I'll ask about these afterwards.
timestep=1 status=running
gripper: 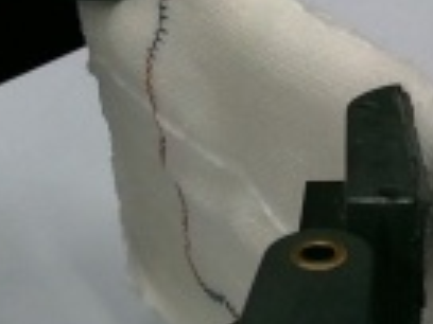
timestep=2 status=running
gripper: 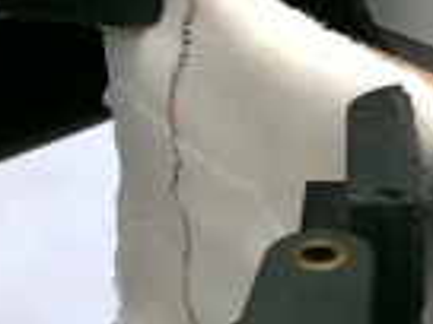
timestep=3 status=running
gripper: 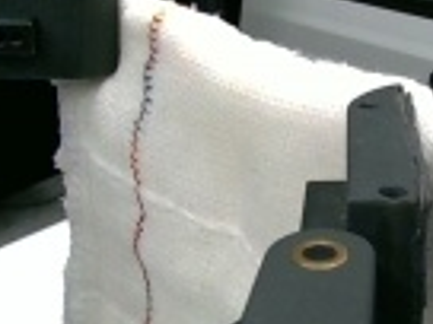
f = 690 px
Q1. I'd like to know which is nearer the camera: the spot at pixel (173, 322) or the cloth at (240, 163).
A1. Checking the spot at pixel (173, 322) against the cloth at (240, 163), the one with less depth is the cloth at (240, 163).

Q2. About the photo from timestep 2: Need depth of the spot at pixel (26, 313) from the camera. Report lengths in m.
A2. The scene depth at the spot at pixel (26, 313) is 0.438 meters.

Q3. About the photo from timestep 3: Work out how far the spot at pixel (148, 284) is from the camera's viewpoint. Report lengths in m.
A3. The range from the camera to the spot at pixel (148, 284) is 0.198 meters.

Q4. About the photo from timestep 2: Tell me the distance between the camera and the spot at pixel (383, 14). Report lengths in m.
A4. Measured from the camera, the spot at pixel (383, 14) is 1.938 meters away.

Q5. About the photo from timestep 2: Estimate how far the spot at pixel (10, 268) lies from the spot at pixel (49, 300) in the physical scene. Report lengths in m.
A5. The spot at pixel (49, 300) and the spot at pixel (10, 268) sit about 0.042 meters from each other.

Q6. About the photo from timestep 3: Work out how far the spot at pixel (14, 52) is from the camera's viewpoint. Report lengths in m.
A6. Along the camera's viewing axis, the spot at pixel (14, 52) is 0.182 meters out.

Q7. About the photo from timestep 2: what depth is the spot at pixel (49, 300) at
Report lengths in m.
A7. From the lens, the spot at pixel (49, 300) is about 0.444 meters away.

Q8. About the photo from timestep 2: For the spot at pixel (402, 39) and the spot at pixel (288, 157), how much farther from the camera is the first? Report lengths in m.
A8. Depth-wise, the spot at pixel (402, 39) exceeds the spot at pixel (288, 157) by 1.723 meters.

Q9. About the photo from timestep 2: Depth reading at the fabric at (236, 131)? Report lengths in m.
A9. Relative to the camera, the fabric at (236, 131) sits at a depth of 0.161 meters.

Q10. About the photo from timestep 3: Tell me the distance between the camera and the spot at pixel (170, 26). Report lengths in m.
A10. The spot at pixel (170, 26) sits 0.180 meters from the camera.

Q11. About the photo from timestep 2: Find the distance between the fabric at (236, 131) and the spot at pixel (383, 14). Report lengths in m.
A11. The fabric at (236, 131) and the spot at pixel (383, 14) sit about 1.888 meters from each other.

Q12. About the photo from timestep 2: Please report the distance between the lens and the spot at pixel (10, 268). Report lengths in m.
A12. Looking through the camera, the spot at pixel (10, 268) is about 0.471 meters away.

